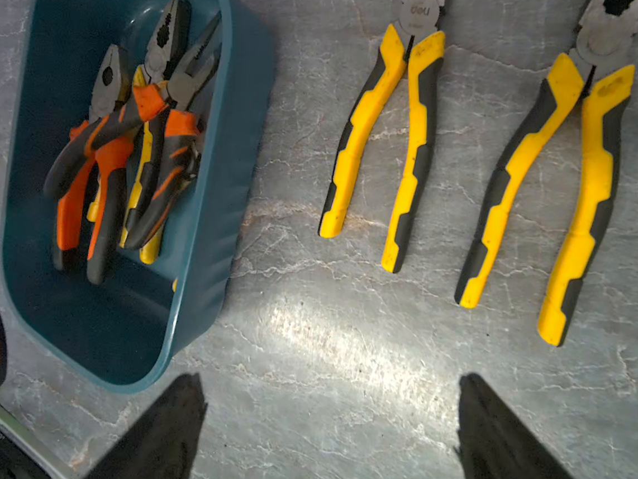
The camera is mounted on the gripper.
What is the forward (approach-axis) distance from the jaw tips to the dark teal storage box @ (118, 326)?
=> 14 cm.
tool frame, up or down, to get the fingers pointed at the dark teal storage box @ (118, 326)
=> Down.
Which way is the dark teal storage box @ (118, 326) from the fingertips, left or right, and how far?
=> 15 cm to the left.
